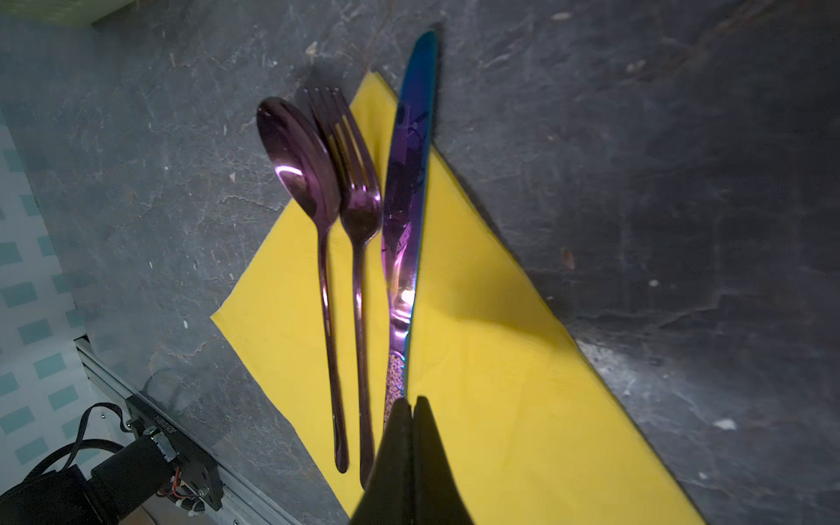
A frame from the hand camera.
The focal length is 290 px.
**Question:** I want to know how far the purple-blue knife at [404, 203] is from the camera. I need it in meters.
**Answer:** About 0.119 meters from the camera.

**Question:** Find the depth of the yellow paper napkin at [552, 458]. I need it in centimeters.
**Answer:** About 12.2 centimeters.

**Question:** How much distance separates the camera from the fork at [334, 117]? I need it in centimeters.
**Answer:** Close to 11.6 centimeters.

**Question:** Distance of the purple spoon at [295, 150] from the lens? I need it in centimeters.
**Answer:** That's 11.7 centimeters.

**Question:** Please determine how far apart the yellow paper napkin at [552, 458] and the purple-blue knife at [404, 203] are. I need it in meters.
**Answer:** That's roughly 0.117 meters.

